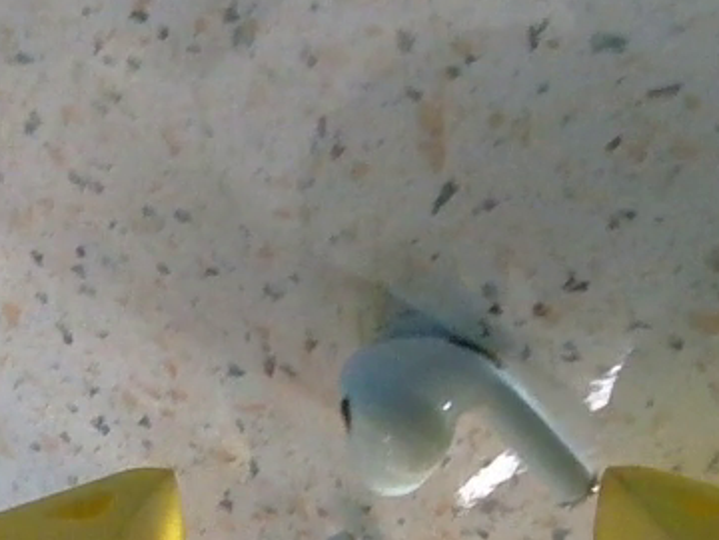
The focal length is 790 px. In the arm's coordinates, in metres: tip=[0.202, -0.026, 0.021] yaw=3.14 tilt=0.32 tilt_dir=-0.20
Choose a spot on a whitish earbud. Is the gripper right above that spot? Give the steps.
Whitish earbud: pixel (406, 387)
Going straight down, the gripper lands at: (392, 496)
Error right in the picture ≈ 0.001 m
Error up in the picture ≈ 0.014 m
Picture right, in the arm's axes = (cos(yaw), sin(yaw)) = (cos(3.14), sin(3.14)) = (-1.000, 0.002)
Picture up, in the arm's axes = (-sin(yaw), cos(yaw)) = (-0.002, -1.000)
Move = error right × picture right + error up × picture up = 0.001 × (-1.000, 0.002) + 0.014 × (-0.002, -1.000) = (-0.001, -0.014) m
New position = tip + move = (0.202, -0.026) + (-0.001, -0.014) = (0.201, -0.040) m
Length of the move = √((-0.001)² + (-0.014)²) = 0.014 m
Lined up (within 0.02 m)? 0.014 < 0.02, so yes
